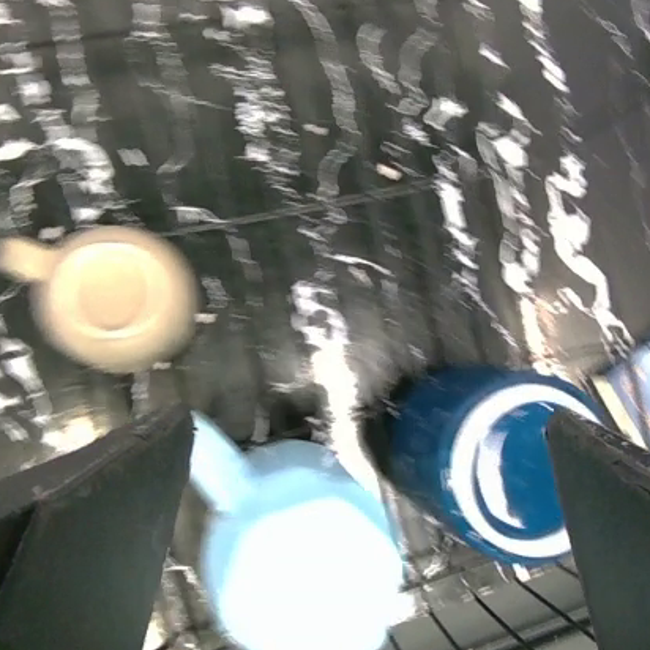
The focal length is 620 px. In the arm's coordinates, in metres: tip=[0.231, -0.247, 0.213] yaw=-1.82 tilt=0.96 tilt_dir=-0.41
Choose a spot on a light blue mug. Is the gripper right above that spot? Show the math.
Light blue mug: pixel (302, 560)
Spot straight below the gripper: (293, 403)
Gap right in the image ≈ -0.009 m
Gap up in the image ≈ -0.051 m
Image right, in the arm's axes = (cos(yaw), sin(yaw)) = (cos(-1.82), sin(-1.82)) = (-0.247, -0.969)
Image up, in the arm's axes = (-sin(yaw), cos(yaw)) = (0.969, -0.247)
Move = gap right × image right + gap up × image up = -0.009 × (-0.247, -0.969) + (-0.051) × (0.969, -0.247) = (-0.047, 0.021) m
New position = tip + move = (0.231, -0.247) + (-0.047, 0.021) = (0.184, -0.226) m
Distance to move = √((-0.047)² + 0.021²) = 0.051 m
Lined up (within 0.02 m)? 0.051 ≥ 0.02, so no
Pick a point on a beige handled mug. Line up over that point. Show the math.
Beige handled mug: pixel (112, 291)
Spot straight below the gripper: (293, 403)
Gap right in the image ≈ -0.083 m
Gap up in the image ≈ 0.047 m
Image right, in the arm's axes = (cos(yaw), sin(yaw)) = (cos(-1.82), sin(-1.82)) = (-0.247, -0.969)
Image up, in the arm's axes = (-sin(yaw), cos(yaw)) = (0.969, -0.247)
Move = gap right × image right + gap up × image up = -0.083 × (-0.247, -0.969) + 0.047 × (0.969, -0.247) = (0.066, 0.069) m
New position = tip + move = (0.231, -0.247) + (0.066, 0.069) = (0.297, -0.178) m
Distance to move = √(0.066² + 0.069²) = 0.095 m
Lined up before the move (within 0.02 m)? 0.095 ≥ 0.02, so no
